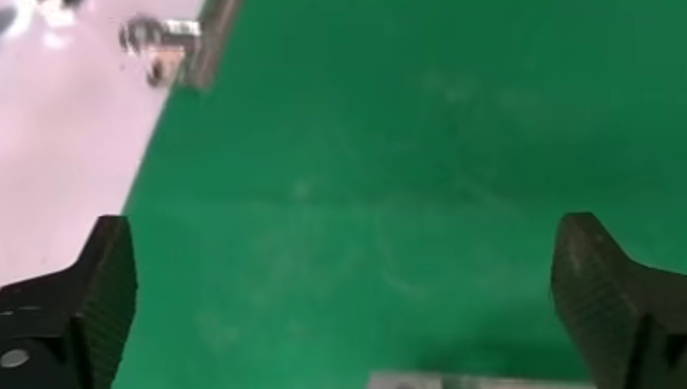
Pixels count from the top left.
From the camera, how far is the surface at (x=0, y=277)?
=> 20.0 in.
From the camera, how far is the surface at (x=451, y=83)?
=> 13.9 in.
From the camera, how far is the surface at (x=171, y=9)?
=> 25.1 in.
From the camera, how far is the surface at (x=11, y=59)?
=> 26.0 in.
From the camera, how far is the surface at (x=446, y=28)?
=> 14.8 in.
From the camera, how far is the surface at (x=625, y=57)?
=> 13.3 in.
